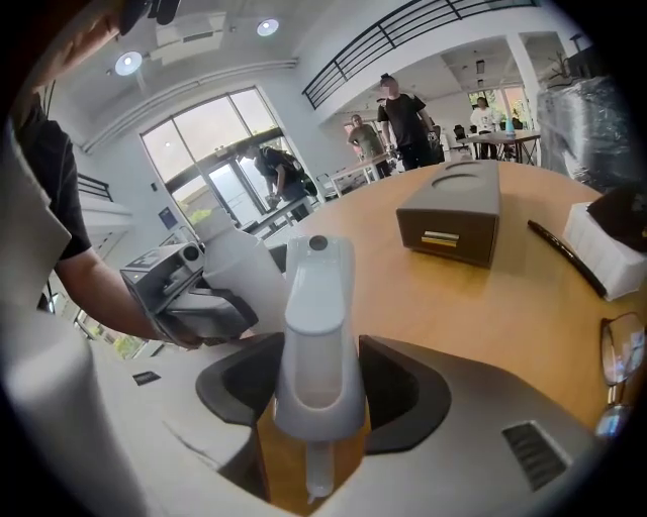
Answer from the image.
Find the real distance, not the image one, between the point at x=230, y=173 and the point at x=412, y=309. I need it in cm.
571.5
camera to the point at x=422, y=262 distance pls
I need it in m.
0.224
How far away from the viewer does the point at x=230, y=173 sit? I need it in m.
4.105
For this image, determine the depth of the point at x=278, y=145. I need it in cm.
467.7
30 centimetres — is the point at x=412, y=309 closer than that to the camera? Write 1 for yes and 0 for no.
1
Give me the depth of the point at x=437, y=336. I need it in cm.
13.3
